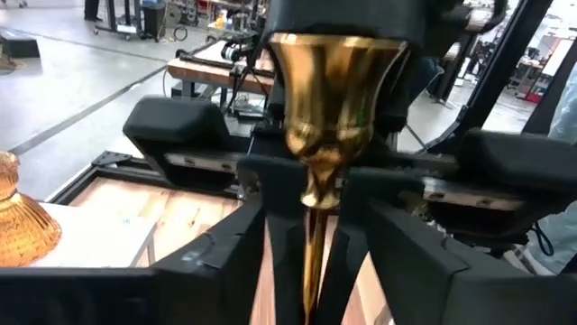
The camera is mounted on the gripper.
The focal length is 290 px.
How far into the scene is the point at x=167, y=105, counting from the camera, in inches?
The camera is 5.3in from the point at x=167, y=105.
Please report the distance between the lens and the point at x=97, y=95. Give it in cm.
That's 295.3cm.
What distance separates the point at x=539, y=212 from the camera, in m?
I'd estimate 0.127m.
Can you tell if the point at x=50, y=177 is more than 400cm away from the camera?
no
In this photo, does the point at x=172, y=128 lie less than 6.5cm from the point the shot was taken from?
no
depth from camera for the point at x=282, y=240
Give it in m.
It's roughly 0.120m from the lens.
